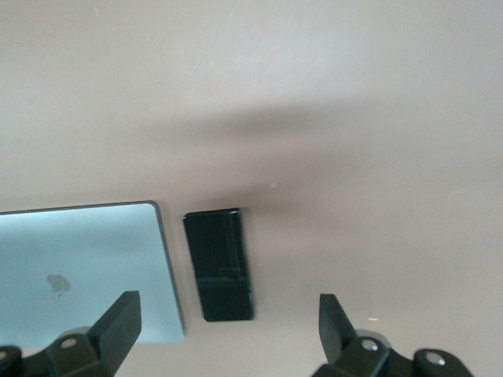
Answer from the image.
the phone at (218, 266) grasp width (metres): 0.07
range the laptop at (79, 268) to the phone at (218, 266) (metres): 0.19
